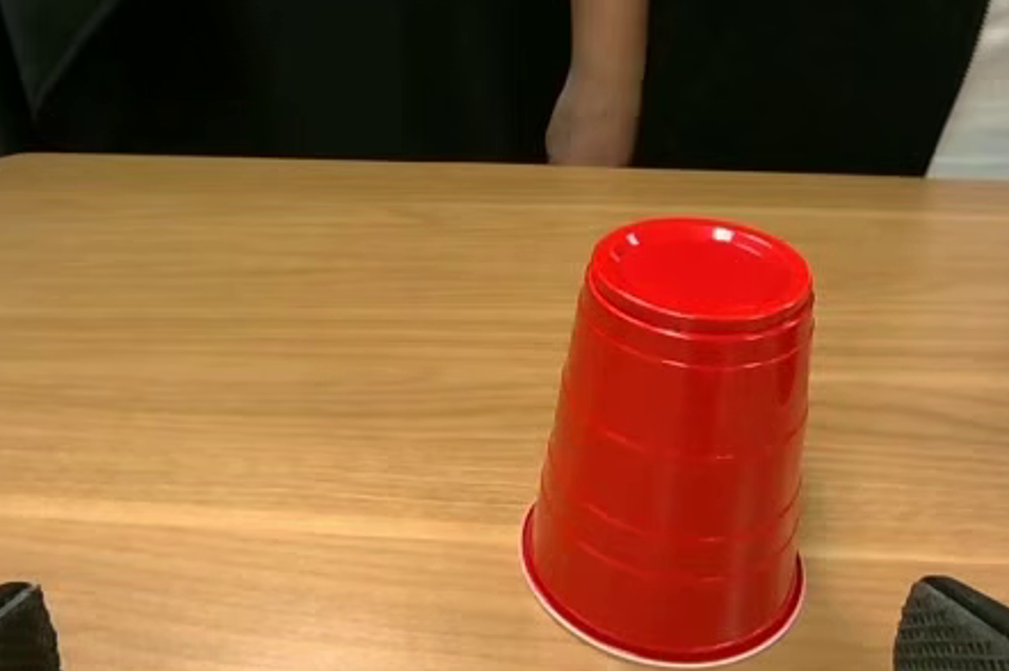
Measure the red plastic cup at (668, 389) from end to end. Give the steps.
Real size ≈ 13.4 cm
Endpoints: (659, 662), (675, 220)
Apparent size = sqrt((675 - 659)^2 + (662 - 220)^2) = 442 px
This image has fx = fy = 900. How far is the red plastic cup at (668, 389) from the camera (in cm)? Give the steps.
Depth = focal length * real size / apparent size = 900 * 13.4 / 442 = 27.3 cm
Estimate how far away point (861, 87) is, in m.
0.600
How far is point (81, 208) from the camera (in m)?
0.560
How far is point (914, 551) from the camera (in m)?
0.309
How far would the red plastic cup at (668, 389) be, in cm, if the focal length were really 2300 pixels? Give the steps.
Depth = focal length * real size / apparent size = 2300 * 13.4 / 442 = 69.7 cm
